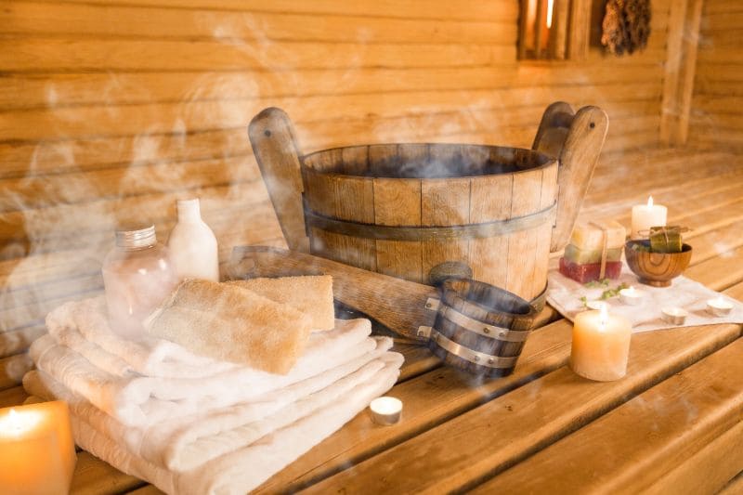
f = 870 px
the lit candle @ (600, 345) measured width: 7.1 cm
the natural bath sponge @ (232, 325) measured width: 8.2 cm
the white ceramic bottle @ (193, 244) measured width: 6.0 cm
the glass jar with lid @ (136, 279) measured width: 8.4 cm
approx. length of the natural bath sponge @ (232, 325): 16.8 cm
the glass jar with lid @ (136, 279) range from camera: 100.5 cm
